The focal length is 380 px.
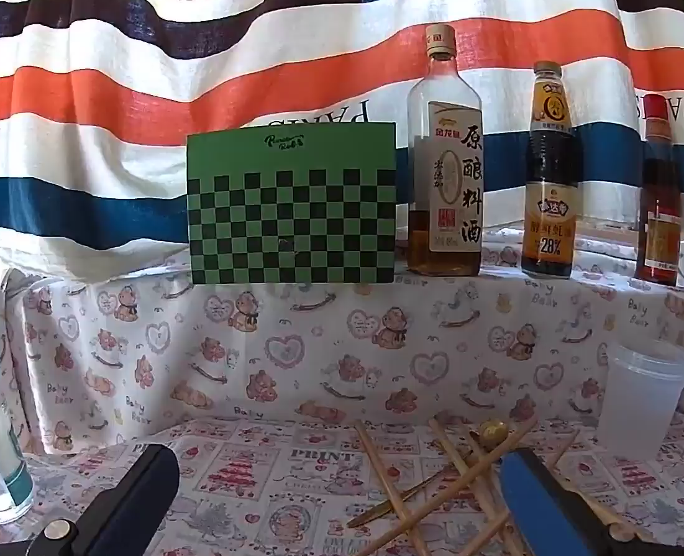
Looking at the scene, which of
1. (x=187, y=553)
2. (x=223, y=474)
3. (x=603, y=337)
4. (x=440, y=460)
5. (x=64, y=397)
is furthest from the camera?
(x=64, y=397)

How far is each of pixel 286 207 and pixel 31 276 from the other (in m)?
0.340

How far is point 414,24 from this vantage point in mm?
353

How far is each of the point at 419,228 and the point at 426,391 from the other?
5.98 inches

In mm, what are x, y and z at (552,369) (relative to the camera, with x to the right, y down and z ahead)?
(218, 87, 342)

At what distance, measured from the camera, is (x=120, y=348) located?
357 mm

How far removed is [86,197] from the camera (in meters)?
0.347

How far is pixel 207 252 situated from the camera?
31.5 cm

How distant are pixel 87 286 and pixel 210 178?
0.192 m

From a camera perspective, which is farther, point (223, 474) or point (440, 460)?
point (440, 460)

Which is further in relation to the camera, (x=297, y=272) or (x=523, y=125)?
(x=523, y=125)

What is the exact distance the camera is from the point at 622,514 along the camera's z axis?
0.621 ft

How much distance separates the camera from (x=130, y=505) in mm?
67

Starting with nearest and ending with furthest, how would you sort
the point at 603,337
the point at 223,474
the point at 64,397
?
the point at 223,474 < the point at 603,337 < the point at 64,397

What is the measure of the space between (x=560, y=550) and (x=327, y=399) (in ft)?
0.978

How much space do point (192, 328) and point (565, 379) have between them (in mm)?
384

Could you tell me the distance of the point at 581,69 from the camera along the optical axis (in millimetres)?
317

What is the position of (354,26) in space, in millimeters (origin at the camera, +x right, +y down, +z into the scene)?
(15, -298, 378)

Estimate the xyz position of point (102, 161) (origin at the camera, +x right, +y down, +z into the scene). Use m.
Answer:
(-0.242, -0.130, 0.326)

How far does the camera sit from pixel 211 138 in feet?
0.967

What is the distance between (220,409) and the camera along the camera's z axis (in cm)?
35.5

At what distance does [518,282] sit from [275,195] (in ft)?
0.757

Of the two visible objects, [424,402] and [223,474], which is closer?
[223,474]
